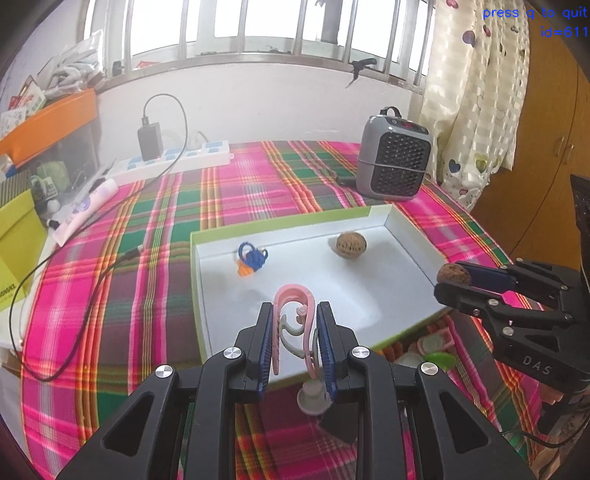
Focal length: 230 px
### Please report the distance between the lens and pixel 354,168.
Around 16.5 in

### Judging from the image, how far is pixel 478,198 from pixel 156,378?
Around 46.3 in

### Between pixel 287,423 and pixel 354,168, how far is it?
Around 16.8 in

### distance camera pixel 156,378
Around 2.2 in

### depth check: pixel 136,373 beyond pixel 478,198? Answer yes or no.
No

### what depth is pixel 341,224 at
Around 10.1 in

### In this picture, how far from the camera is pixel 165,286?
Around 7.6 in

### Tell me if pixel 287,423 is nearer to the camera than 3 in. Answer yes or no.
No

